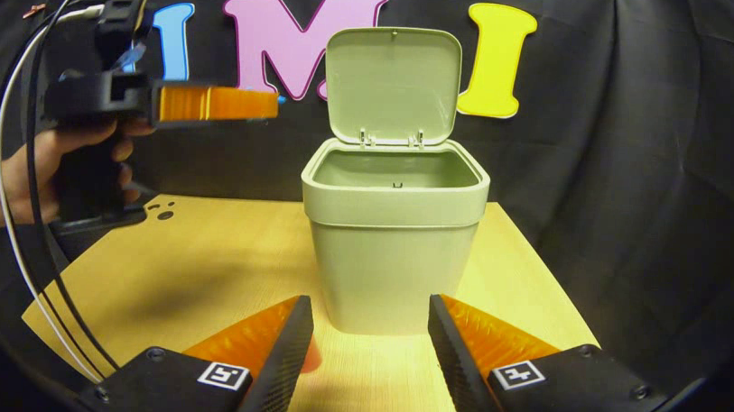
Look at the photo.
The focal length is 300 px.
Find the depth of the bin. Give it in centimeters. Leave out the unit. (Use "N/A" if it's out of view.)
30.3

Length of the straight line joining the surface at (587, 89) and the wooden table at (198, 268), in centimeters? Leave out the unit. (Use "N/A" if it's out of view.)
103.7

